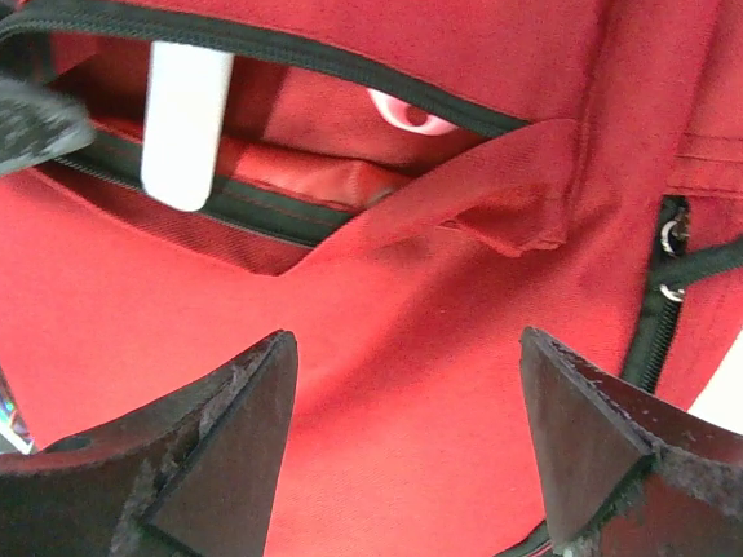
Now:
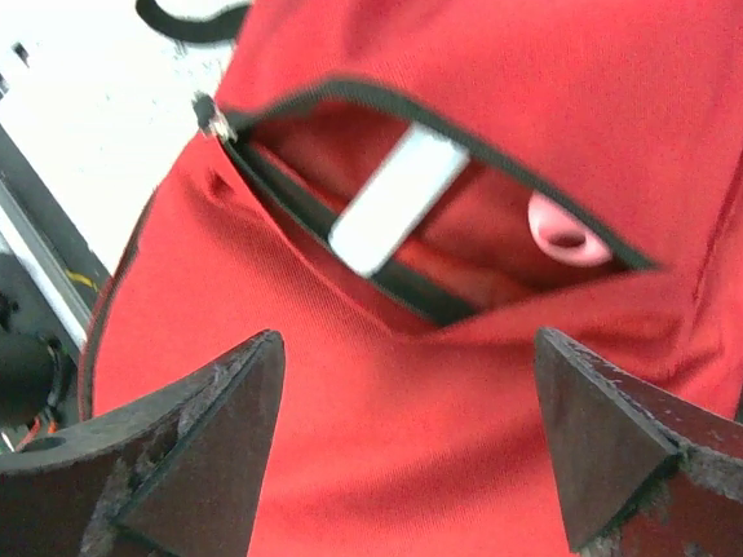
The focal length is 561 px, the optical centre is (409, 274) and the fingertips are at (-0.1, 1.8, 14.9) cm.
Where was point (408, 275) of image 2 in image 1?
[252, 194]
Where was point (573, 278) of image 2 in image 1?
[443, 151]
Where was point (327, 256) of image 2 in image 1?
[146, 202]
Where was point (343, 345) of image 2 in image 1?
[208, 288]
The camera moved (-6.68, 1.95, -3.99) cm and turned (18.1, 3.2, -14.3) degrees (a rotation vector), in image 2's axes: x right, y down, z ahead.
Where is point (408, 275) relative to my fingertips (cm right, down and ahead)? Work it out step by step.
Same point in image 1: (252, 194)
Lens distortion: small
Without the rotation = (252, 194) rotated by (-18.1, -3.2, 14.3) degrees = (222, 330)
Shift in x = 222 - 408 = -186 px
Pixels from centre = 222 - 409 = -187 px
Depth = (focal length × move right - pixels from centre × move ahead) / shift = (561 × (-6.68) - (-187) × (-3.99)) / (-186) = (-3747.48 - 746.13) / (-186) = -4493.61 / (-186) = 24.2 cm
Right of the camera = (x - centre x) × depth / focal length = (408 - 409) × 24.2 / 561 = 0.0 cm
Down from the camera = (y - centre y) × depth / focal length = (275 - 274) × 24.2 / 561 = 0.0 cm
Offset = (right, down, depth) - fingertips = (0.0, 0.0, 24.2) - (-0.1, 1.8, 14.9) = (0.1, -1.8, 9.3) cm
Is that point where the fingertips would close? no
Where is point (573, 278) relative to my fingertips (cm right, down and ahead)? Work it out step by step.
Same point in image 1: (443, 151)
Lens distortion: small
Without the rotation = (443, 151) rotated by (-18.1, -3.2, 14.3) degrees = (418, 337)
Shift in x = 418 - 573 = -155 px
Pixels from centre = 418 - 409 = 9 px
Depth = (focal length × move right - pixels from centre × move ahead) / shift = (561 × (-6.68) - 9 × (-3.99)) / (-155) = (-3747.48 - (-35.91)) / (-155) = -3711.57 / (-155) = 23.9 cm
Right of the camera = (x - centre x) × depth / focal length = (573 - 409) × 23.9 / 561 = 7.0 cm
Down from the camera = (y - centre y) × depth / focal length = (278 - 274) × 23.9 / 561 = 0.2 cm
Offset = (right, down, depth) - fingertips = (7.0, 0.2, 23.9) - (-0.1, 1.8, 14.9) = (7.1, -1.6, 9.0) cm
Is that point where the fingertips would close? no
